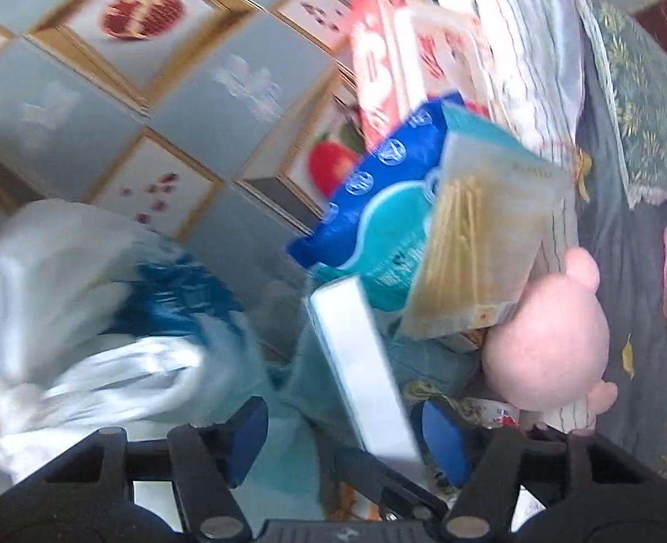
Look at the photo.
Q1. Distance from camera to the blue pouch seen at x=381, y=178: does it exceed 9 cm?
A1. yes

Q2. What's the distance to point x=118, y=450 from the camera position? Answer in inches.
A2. Depth: 3.0 in.

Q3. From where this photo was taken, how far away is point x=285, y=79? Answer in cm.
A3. Point x=285, y=79 sits about 27.5 cm away.

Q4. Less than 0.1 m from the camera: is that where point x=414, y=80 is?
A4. no

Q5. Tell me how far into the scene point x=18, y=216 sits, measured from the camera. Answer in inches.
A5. Roughly 5.9 in from the viewpoint.

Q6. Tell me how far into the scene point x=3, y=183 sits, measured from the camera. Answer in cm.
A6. Looks like 19.1 cm.

